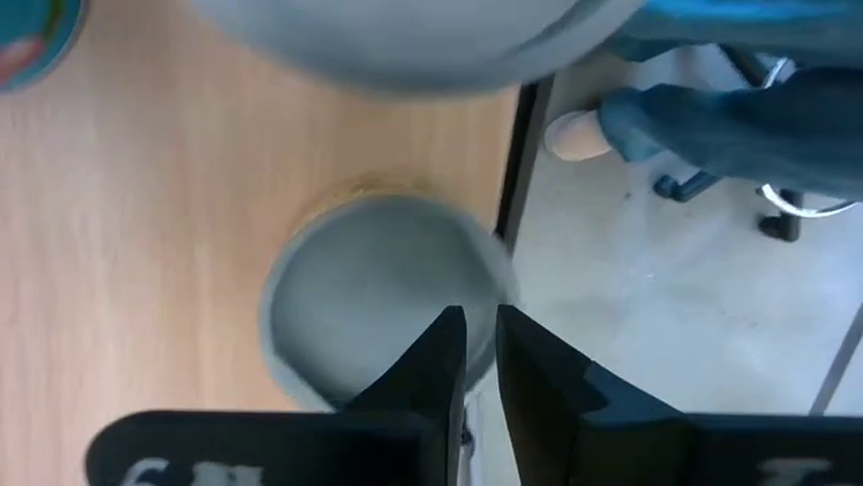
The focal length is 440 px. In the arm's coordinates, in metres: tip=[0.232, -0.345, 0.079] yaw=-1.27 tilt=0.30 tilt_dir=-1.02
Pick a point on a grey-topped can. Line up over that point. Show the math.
Grey-topped can: pixel (384, 289)
Where the gripper would land: (441, 283)
Offset right in the image ≈ -0.017 m
Offset up in the image ≈ -0.002 m
Image right, in the arm's axes = (cos(yaw), sin(yaw)) = (cos(-1.27), sin(-1.27)) = (0.296, -0.955)
Image up, in the arm's axes = (-sin(yaw), cos(yaw)) = (0.955, 0.296)
Move = offset right × image right + offset up × image up = -0.017 × (0.296, -0.955) + (-0.002) × (0.955, 0.296) = (-0.007, 0.016) m
Target = tip + move = (0.232, -0.345) + (-0.007, 0.016) = (0.225, -0.329) m
Distance to move = √((-0.007)² + 0.016²) = 0.017 m
Lined up already (within 0.02 m)? 0.017 < 0.02, so yes
